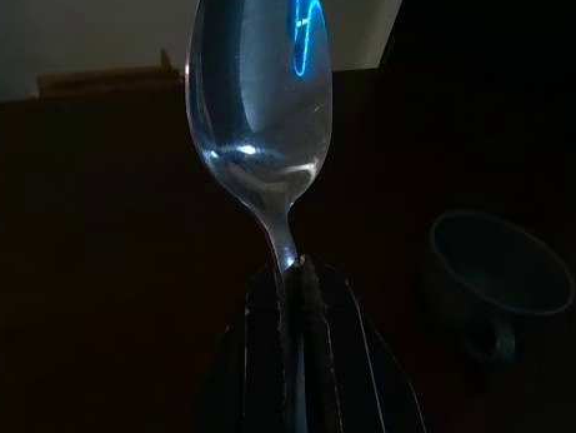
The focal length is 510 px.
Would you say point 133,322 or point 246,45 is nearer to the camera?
point 246,45

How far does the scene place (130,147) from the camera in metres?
0.444

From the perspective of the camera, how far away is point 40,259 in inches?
12.64

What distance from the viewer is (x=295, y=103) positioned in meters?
0.126

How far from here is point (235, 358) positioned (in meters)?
0.076

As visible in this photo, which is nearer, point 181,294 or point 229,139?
point 229,139

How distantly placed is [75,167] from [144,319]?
0.553ft

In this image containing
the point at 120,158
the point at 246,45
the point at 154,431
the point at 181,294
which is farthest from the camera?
the point at 120,158

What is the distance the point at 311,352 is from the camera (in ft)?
0.259

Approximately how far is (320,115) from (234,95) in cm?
2.4

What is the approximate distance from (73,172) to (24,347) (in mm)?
170

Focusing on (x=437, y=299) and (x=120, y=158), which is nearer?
(x=437, y=299)

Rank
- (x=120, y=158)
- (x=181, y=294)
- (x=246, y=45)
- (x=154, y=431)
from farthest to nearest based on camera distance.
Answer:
(x=120, y=158)
(x=181, y=294)
(x=154, y=431)
(x=246, y=45)

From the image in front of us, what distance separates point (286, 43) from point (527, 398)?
11.26 inches

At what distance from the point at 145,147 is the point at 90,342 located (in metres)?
0.213

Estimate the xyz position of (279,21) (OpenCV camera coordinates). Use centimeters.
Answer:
(-0.2, -4.6, 12.2)

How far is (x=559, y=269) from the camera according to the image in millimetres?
342

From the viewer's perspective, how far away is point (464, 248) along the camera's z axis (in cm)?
37.3

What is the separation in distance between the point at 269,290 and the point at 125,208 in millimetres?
308

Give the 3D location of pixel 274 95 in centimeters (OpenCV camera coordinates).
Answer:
(-0.3, -2.8, 12.2)

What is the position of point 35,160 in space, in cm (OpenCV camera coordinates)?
(-20.1, -4.4, 40.0)

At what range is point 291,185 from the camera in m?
0.124

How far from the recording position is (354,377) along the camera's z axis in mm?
72
